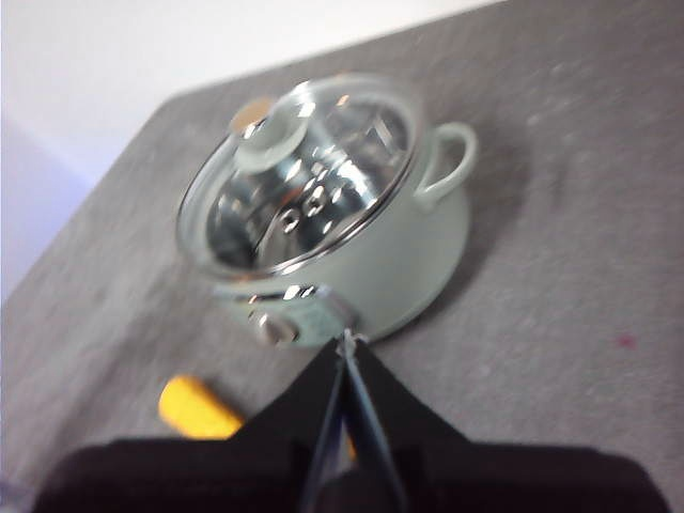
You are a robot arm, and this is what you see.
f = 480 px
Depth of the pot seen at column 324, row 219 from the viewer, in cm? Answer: 49.6 cm
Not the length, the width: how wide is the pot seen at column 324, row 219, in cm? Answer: 25.0 cm
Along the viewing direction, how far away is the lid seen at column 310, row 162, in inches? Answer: 19.1 in
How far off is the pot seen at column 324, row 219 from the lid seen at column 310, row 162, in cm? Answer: 5.9 cm
